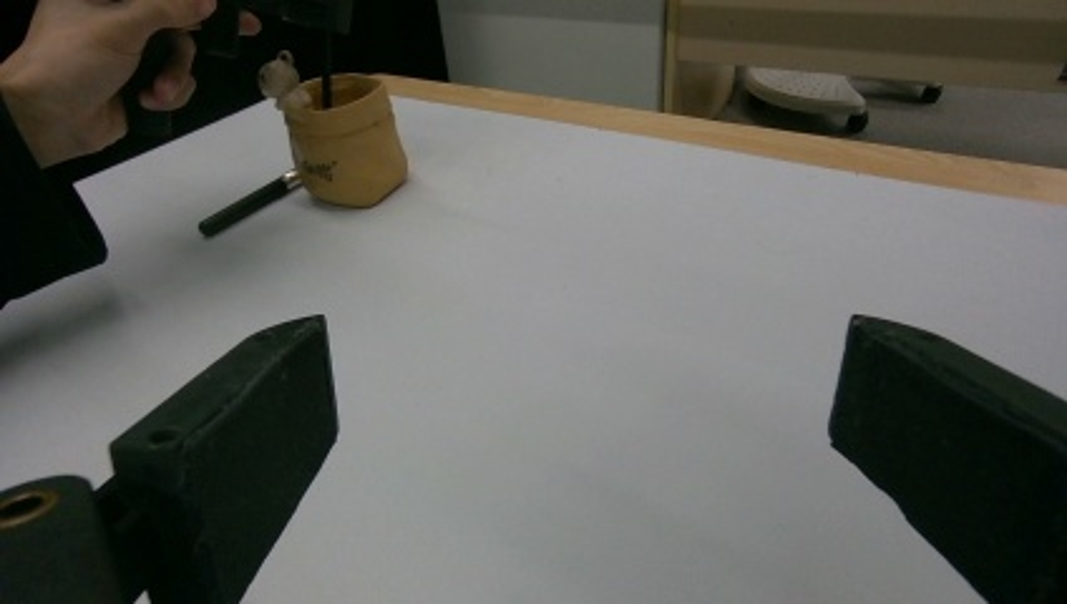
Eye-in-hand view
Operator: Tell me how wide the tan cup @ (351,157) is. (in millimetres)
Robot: Around 77 millimetres across.
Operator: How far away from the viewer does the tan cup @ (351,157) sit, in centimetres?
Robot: I'd say 38.3 centimetres.
